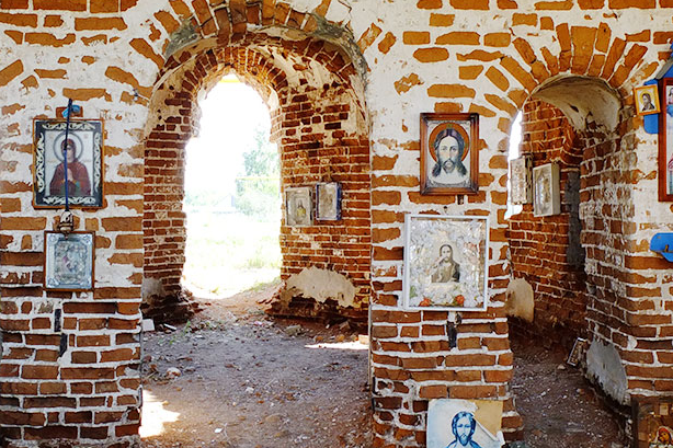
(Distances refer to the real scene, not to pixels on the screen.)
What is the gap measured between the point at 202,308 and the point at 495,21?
6283 mm

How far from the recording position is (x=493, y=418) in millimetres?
4230

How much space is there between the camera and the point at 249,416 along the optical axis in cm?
533

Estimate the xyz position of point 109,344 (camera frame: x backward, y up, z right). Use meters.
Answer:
(-3.93, -0.72, -1.36)

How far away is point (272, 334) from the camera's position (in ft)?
27.1

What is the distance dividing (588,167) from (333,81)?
12.4ft

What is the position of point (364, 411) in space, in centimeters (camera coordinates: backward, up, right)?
(-521, -141, 20)

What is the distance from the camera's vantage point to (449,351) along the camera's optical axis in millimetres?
4242

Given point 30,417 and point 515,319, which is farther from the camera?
point 515,319

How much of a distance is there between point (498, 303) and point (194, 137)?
5.65m

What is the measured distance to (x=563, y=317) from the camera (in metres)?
6.58

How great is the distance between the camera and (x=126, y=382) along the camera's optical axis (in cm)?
397

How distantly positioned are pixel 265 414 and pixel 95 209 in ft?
7.70

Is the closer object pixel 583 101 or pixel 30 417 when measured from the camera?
pixel 30 417

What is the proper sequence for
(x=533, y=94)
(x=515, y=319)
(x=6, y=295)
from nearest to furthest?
(x=6, y=295) < (x=533, y=94) < (x=515, y=319)

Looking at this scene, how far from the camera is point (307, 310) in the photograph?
8.84 metres

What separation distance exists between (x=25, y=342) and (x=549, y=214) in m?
4.74

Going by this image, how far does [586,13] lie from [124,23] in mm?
2815

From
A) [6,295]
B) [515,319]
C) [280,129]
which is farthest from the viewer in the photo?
[280,129]

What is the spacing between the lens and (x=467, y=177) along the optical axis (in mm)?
4228

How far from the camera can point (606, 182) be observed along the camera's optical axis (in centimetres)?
490

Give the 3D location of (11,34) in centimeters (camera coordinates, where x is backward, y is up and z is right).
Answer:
(-378, 113, -193)
